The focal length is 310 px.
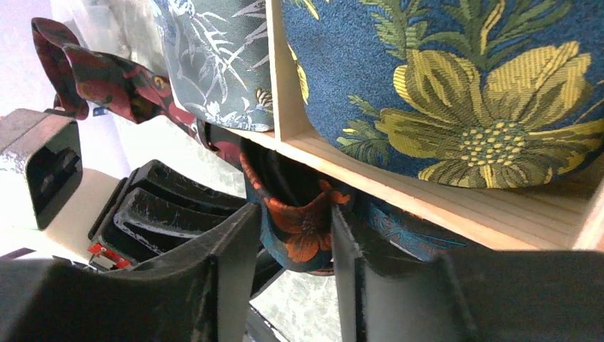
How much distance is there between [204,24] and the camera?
4.88 inches

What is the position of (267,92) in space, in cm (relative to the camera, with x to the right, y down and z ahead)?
(-1.8, -3.4, 13.7)

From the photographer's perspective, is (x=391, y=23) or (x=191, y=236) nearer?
(x=391, y=23)

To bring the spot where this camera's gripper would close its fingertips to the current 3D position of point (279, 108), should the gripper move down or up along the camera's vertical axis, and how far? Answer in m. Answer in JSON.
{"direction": "up", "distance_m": 0.045}

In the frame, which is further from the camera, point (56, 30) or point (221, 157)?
point (56, 30)

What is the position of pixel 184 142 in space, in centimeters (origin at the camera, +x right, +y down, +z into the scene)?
(-14.5, -3.2, 36.3)

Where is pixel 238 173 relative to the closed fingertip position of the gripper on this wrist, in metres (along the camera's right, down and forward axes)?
(-0.059, -0.015, 0.140)

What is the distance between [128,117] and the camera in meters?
0.341

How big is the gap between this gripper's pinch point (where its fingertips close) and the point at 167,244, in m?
0.075

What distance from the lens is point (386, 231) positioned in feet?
0.511

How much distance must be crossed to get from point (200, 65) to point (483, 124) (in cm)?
12.4

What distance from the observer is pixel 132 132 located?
529 mm

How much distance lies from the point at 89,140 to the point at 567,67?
70.8 cm

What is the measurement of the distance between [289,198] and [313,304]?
0.549ft

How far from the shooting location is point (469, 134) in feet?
0.223

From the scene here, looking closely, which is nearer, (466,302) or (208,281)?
(466,302)

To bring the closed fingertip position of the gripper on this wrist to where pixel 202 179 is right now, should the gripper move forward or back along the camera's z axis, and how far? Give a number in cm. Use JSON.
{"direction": "forward", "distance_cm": 21.0}

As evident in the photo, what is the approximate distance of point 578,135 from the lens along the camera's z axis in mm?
64

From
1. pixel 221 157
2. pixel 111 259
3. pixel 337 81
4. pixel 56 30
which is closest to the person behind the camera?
pixel 337 81

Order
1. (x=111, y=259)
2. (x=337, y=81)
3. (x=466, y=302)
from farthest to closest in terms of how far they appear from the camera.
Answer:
(x=111, y=259) → (x=337, y=81) → (x=466, y=302)

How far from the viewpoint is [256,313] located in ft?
1.252

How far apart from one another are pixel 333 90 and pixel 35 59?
2.090 ft

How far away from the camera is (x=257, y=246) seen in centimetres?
13.2

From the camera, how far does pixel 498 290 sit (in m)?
0.031

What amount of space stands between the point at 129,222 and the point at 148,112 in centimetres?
25.1

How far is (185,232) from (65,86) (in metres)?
0.417

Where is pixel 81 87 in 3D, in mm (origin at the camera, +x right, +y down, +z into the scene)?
(-224, -81, 303)
